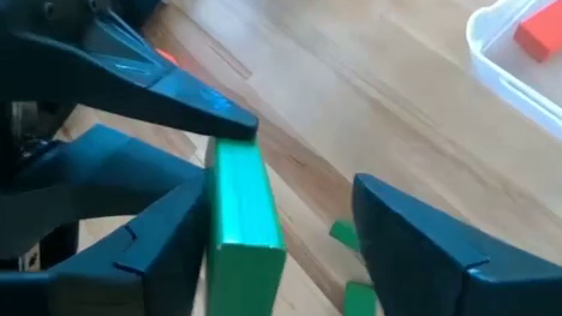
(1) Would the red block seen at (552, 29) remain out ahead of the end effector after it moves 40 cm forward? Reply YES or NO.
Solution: NO
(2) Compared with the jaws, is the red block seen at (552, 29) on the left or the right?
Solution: right
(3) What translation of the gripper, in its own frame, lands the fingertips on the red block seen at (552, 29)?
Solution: 21.5 cm right, then 2.1 cm up, then 19.7 cm forward
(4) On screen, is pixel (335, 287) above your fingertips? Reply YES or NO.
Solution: NO
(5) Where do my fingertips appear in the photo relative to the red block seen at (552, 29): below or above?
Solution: below
